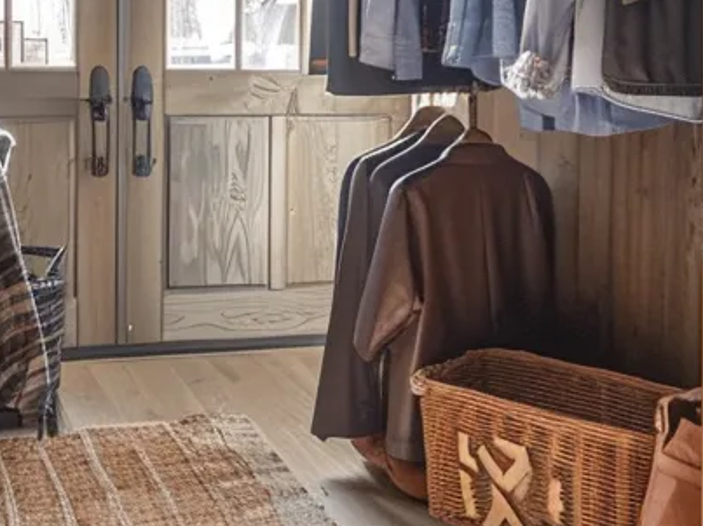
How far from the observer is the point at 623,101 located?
7.09 feet

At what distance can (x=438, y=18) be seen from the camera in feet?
8.92

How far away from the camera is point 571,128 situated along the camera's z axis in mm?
2409

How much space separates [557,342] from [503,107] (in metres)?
0.58

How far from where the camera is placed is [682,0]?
2.16 meters

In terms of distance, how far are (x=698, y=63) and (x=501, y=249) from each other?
2.47 ft

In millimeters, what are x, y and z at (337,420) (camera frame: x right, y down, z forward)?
(-46, 334, 2818)

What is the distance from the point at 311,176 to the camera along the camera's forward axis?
13.8 ft

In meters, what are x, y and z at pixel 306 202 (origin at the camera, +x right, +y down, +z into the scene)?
(-0.17, -0.20, 4.20)

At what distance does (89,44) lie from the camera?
3.88m

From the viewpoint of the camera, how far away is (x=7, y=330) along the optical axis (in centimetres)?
270

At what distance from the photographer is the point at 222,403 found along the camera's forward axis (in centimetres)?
350

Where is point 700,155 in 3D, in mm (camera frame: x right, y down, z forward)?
(618, -201, 2443)

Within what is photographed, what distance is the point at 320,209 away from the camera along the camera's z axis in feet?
13.9
